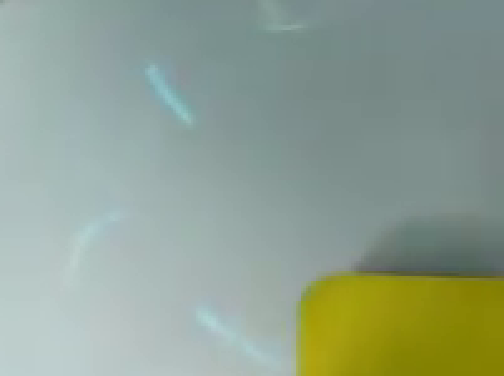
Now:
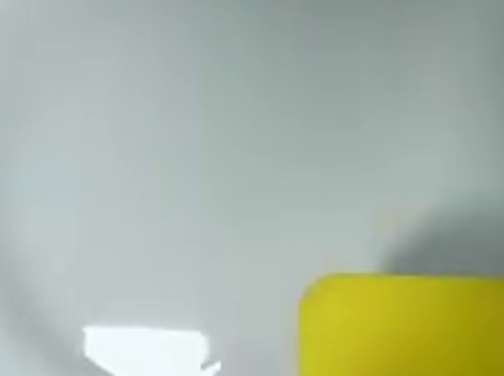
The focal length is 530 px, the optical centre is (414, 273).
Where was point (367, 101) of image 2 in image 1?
out of view
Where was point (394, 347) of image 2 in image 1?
moved
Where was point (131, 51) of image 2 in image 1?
out of view
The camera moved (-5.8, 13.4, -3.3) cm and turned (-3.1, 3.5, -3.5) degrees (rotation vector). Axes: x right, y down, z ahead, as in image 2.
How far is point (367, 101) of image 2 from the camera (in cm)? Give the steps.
Match in image 1: out of view, so can't triangulate
Depth: about 15.6 cm
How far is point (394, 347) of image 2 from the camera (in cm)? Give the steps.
Match in image 1: it moved, so can't triangulate
Depth: about 9.5 cm
